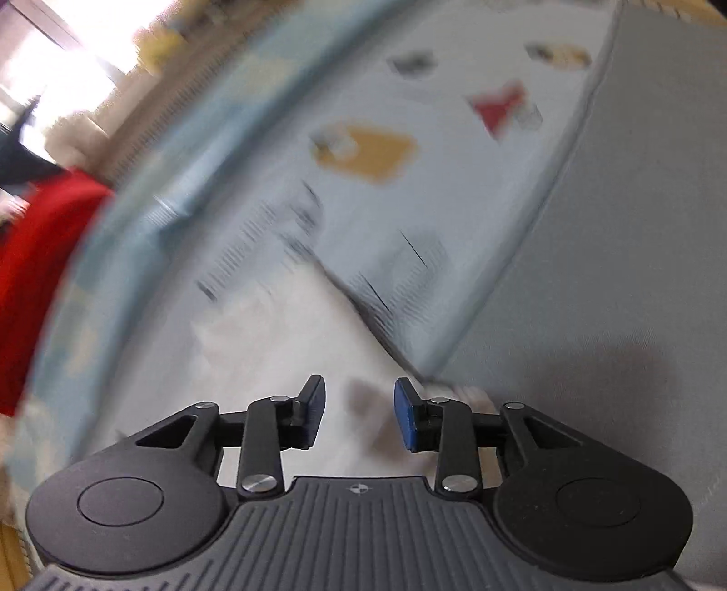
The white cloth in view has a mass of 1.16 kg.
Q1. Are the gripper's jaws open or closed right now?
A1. The gripper is open.

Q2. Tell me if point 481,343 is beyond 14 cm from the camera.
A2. yes

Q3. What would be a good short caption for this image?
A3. Black gripper above crumpled white cloth

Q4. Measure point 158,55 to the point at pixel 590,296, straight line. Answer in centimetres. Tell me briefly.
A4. roughly 124.6 cm

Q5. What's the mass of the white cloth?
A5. The white cloth has a mass of 1.16 kg.

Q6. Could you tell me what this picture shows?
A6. A black two-fingered gripper is held over a crumpled white cloth lying on a pale surface with colourful printed shapes, beside a plain grey area.

